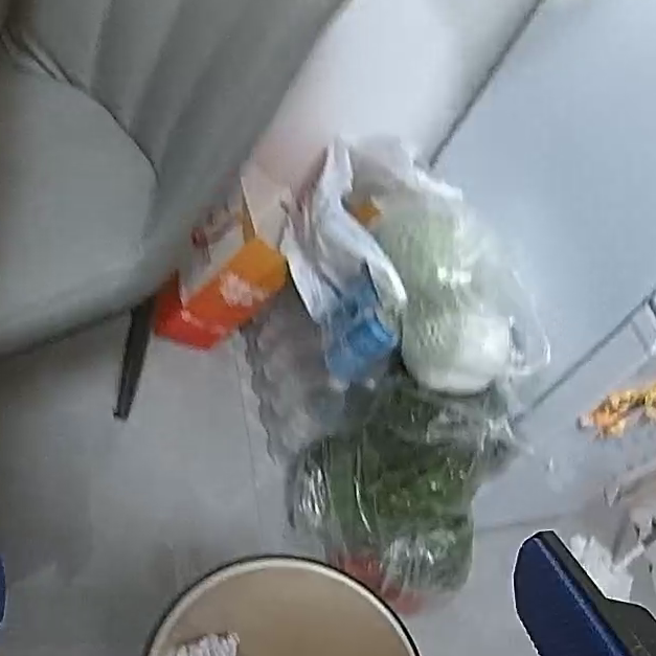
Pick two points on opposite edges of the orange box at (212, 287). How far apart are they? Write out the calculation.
True size: about 29.6 cm
Endpoints: (170, 337), (284, 204)
Size in pixels = sqrt((284 - 170)^2 + (337 - 204)^2) = 175 px
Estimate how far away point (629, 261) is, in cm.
70.3
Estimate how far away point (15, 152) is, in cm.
62.7
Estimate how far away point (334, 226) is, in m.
0.852
